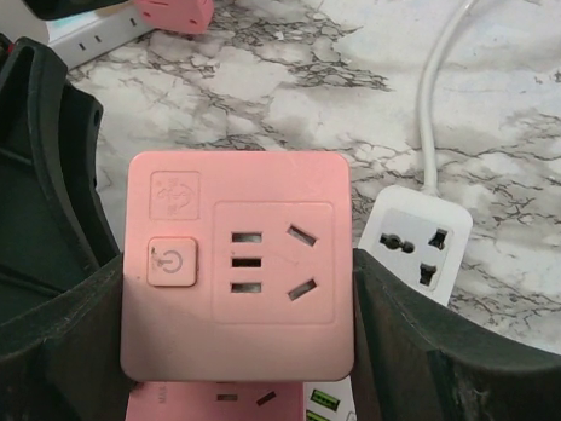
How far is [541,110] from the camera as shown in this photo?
0.287 m

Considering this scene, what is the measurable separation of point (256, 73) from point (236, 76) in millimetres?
15

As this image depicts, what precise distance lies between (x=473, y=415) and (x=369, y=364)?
0.056 m

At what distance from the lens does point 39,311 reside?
0.096 m

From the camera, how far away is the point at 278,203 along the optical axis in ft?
0.393

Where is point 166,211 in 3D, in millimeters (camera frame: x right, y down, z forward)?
(-29, 0, 119)

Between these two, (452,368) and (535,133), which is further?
(535,133)

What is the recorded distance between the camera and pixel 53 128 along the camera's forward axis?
16.3cm

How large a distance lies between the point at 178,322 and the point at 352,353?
0.043 metres

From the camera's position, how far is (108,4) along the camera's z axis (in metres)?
0.193

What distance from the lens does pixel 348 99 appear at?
0.310 m

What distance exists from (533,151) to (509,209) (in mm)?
41

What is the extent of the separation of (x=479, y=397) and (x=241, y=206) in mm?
73

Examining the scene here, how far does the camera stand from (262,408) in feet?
0.536

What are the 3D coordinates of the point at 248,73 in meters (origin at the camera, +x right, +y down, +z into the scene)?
(-0.023, -0.097, 0.331)

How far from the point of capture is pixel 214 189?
12.0 centimetres

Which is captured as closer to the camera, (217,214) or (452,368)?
(452,368)

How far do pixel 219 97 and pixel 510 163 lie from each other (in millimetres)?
190

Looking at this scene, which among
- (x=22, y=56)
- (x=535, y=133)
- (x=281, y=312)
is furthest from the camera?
(x=535, y=133)

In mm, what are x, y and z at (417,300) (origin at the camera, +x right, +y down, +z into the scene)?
(29, 19, 102)

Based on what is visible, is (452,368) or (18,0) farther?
(18,0)

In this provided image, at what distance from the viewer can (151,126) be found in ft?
1.066

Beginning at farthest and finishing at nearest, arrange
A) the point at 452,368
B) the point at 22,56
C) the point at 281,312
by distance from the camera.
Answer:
the point at 22,56
the point at 281,312
the point at 452,368
